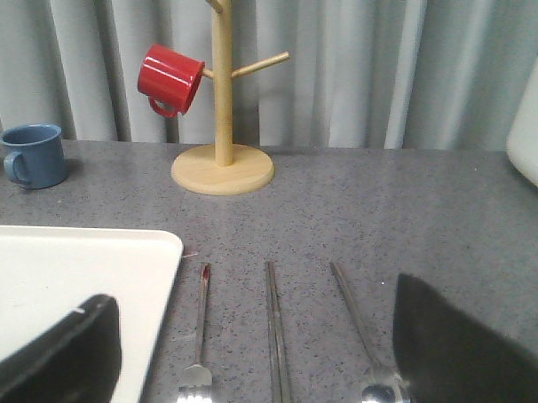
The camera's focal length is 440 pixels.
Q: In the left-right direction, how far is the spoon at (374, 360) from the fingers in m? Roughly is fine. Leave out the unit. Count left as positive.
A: -0.09
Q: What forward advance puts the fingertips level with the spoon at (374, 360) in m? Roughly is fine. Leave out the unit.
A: 0.19
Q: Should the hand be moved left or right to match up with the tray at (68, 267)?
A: left
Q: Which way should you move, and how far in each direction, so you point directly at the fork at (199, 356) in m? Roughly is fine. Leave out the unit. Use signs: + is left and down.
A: (0.05, 0.17)
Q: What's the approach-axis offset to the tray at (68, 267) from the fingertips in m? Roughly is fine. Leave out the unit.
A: 0.29
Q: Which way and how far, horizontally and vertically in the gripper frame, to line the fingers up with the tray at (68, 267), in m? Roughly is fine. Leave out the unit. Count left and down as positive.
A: (0.19, 0.15)
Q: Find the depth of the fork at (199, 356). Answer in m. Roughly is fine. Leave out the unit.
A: 0.35
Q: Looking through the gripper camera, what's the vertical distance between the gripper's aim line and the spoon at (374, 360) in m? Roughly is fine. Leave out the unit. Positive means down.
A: 0.17
